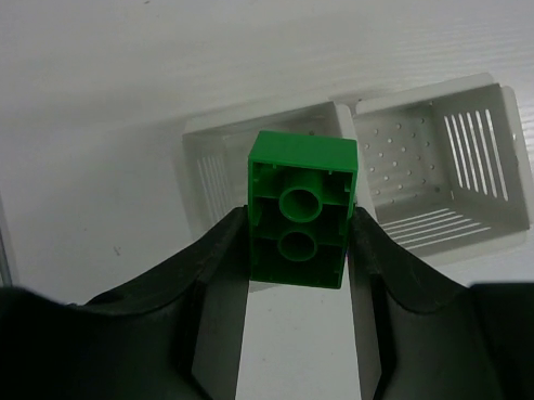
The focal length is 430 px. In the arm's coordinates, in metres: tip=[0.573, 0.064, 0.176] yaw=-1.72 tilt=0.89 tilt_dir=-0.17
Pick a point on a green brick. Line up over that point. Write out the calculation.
Green brick: pixel (303, 177)
Where the gripper would land: (299, 214)
Error right in the picture ≈ 0.001 m
Error up in the picture ≈ 0.013 m
Picture right, in the arm's axes = (cos(yaw), sin(yaw)) = (cos(-1.72), sin(-1.72)) = (-0.149, -0.989)
Picture up, in the arm's axes = (-sin(yaw), cos(yaw)) = (0.989, -0.149)
Move = error right × picture right + error up × picture up = 0.001 × (-0.149, -0.989) + 0.013 × (0.989, -0.149) = (0.013, -0.003) m
Goal = tip + move = (0.573, 0.064) + (0.013, -0.003) = (0.586, 0.061) m
Distance to move = √(0.013² + (-0.003)²) = 0.013 m
Already lined up (within 0.02 m)? 0.013 < 0.02, so yes
